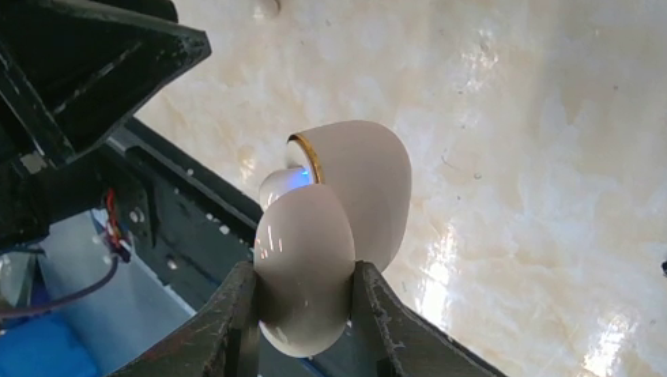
[request] Range to the point at column 7, row 106? Spell it out.
[reply] Twenty-one centimetres.
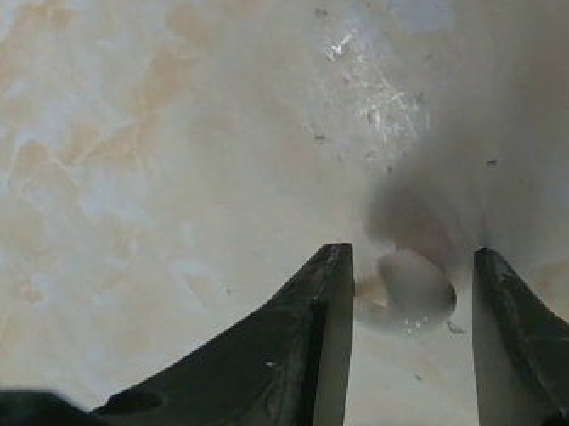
[request] Range to the point at column 445, row 17? Spell it out.
[reply] Thirteen centimetres.
